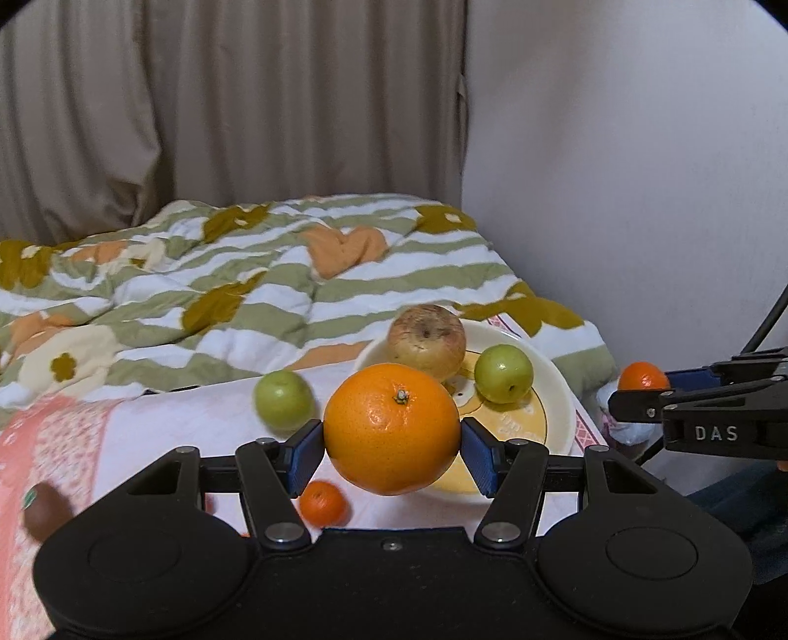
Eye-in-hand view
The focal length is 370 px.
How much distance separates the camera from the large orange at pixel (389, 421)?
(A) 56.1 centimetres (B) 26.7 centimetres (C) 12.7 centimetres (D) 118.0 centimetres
C
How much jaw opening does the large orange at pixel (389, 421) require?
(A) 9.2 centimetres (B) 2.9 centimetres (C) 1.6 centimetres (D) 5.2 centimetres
D
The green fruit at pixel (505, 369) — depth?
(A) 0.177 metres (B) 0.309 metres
B
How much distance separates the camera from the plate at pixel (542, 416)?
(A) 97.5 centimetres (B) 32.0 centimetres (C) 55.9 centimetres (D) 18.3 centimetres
B
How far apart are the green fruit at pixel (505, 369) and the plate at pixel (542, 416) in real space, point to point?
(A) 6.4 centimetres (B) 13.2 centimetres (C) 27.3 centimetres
A
